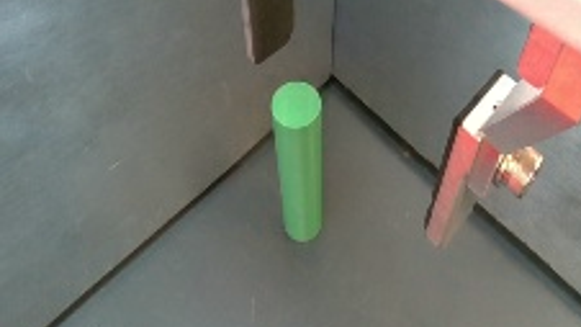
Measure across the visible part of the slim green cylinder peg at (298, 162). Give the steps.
Real size ≈ 2.8 cm
Endpoints: (278, 162), (320, 162)
Apparent size = 320 - 278 = 42 px
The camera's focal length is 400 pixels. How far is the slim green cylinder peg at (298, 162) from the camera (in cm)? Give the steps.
Distance from the camera = focal length × real size / apparent size = 400 × 2.8 / 42 = 26.7 cm
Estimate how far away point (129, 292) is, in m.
0.31
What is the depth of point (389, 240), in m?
0.33
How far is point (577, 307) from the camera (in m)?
0.30
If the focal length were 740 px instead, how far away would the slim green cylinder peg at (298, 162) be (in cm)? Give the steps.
Distance from the camera = focal length × real size / apparent size = 740 × 2.8 / 42 = 49.3 cm
